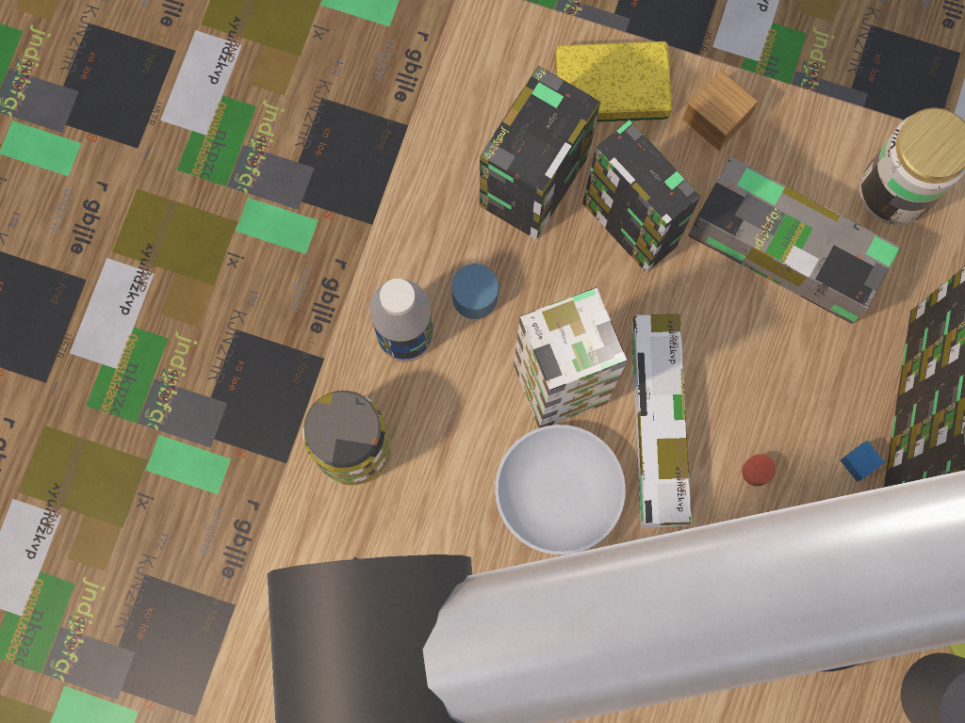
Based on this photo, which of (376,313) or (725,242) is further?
(725,242)

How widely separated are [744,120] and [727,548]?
0.877 metres

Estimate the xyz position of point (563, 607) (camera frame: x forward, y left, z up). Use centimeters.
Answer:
(79.5, -3.9, -12.0)

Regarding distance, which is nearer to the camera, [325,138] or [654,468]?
[654,468]

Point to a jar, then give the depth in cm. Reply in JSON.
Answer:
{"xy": [915, 167], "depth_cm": 144.9}

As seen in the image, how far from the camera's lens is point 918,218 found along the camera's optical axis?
5.183 ft

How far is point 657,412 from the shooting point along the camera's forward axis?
1517mm

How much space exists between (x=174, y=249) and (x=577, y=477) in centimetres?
102.2

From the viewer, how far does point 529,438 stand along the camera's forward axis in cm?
152.1

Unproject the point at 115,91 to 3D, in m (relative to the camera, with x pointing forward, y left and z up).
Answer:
(2.409, 0.543, 0.400)

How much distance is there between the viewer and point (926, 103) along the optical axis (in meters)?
2.411

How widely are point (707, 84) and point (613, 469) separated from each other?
38.3 cm

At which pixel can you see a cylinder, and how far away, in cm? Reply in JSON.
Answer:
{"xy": [759, 470], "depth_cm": 152.3}

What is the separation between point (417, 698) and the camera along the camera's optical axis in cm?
79.4

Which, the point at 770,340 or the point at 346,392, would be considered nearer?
the point at 346,392

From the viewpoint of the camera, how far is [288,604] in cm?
81.5

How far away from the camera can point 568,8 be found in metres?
2.437

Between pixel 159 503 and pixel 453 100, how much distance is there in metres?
0.926

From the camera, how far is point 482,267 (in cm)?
153.6
